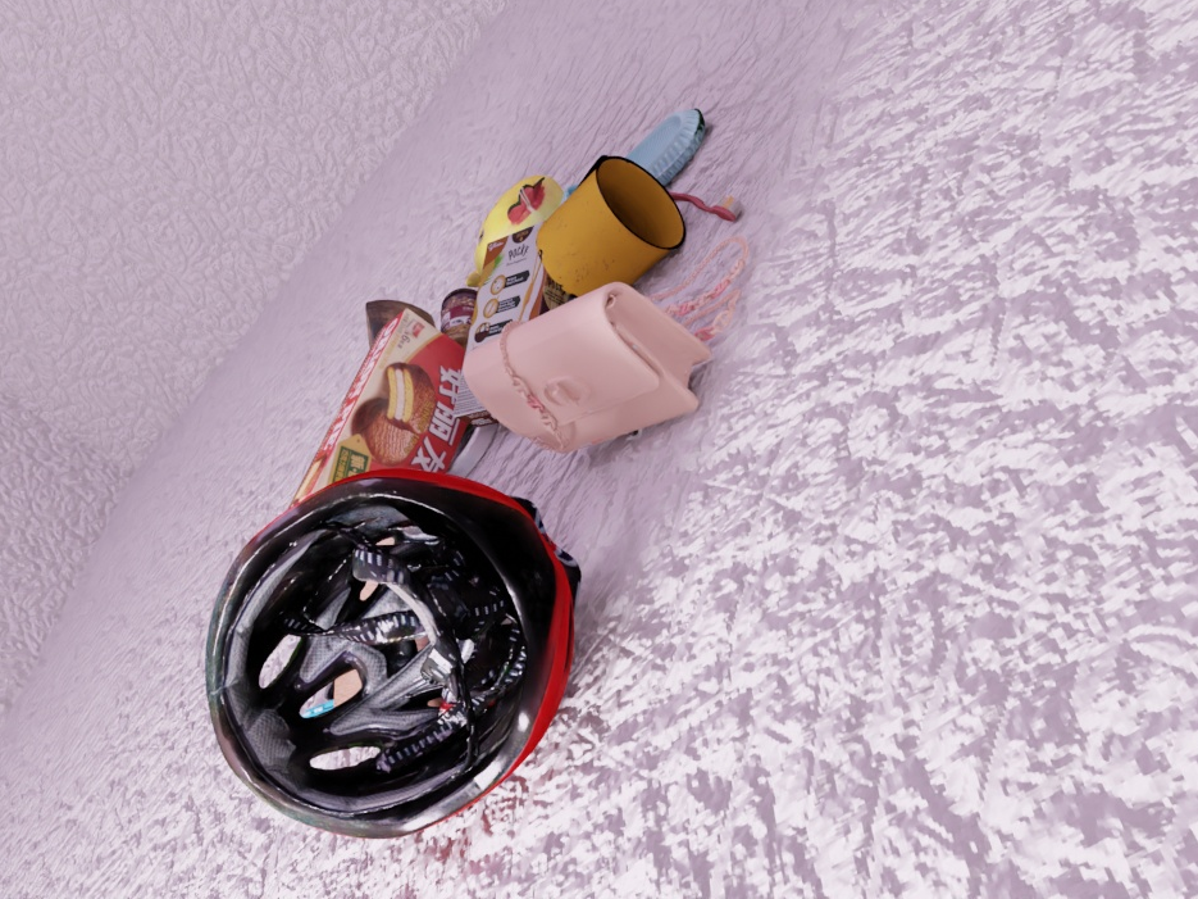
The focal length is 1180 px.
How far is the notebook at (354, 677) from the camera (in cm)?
94.4
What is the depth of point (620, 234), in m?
1.003
